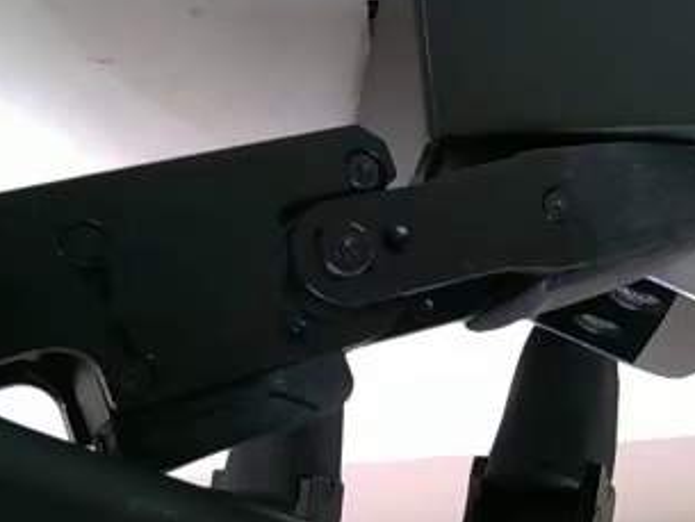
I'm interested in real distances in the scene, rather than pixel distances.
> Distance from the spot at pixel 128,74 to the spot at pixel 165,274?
Just about 9.1 centimetres.
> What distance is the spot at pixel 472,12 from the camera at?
The camera is 11.3 centimetres from the spot at pixel 472,12.
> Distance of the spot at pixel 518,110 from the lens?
Close to 10.8 centimetres.
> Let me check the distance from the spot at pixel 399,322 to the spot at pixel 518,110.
It's about 3.3 centimetres.
